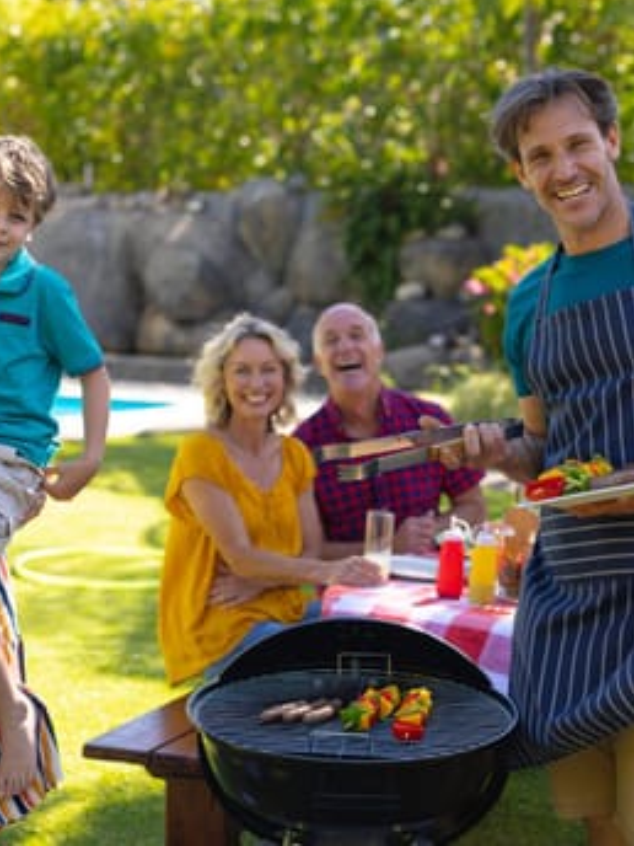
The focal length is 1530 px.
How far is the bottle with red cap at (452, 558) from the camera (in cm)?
420.7
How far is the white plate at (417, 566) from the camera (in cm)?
452.3
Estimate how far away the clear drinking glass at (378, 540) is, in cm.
414.8
